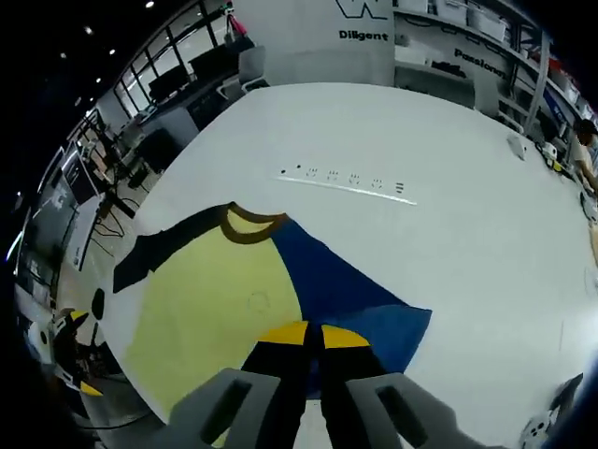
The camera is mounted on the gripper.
Which of the two, pixel 328,76 or pixel 172,356, is further from the camera?
Pixel 328,76.
Give me the direct distance from pixel 328,76 to pixel 172,356. A rough figure will do.
116 centimeters.
Of pixel 346,88 and pixel 207,347, which one is farther from the camera?
Pixel 346,88.
Pixel 160,194 vs pixel 232,101: is the first one farther from the camera?
No.
What's the depth to pixel 208,82? A rough figure will do.
141 centimeters.
Length of the straight line joining pixel 208,82 and pixel 346,88? A rough figure will do.
180 centimeters.
Say how far pixel 160,194 is from pixel 232,101. A rough figure will do.
184 centimeters.
